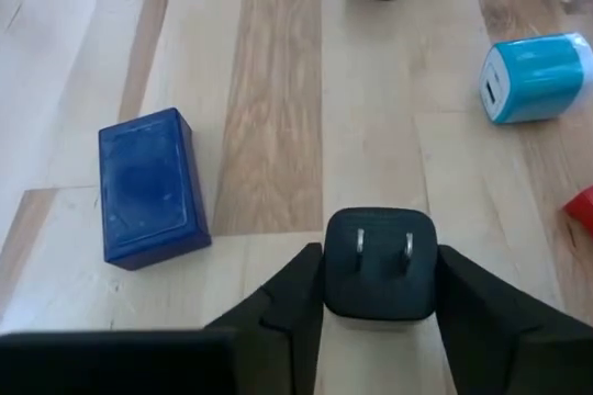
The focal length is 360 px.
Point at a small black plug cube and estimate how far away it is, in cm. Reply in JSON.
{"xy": [380, 263], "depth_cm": 9.5}
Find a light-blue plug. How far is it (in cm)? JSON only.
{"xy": [539, 75], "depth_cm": 13.8}
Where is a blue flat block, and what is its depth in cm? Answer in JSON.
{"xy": [147, 188], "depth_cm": 13.7}
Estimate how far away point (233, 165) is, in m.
0.159
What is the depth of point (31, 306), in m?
0.136
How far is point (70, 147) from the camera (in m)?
0.167
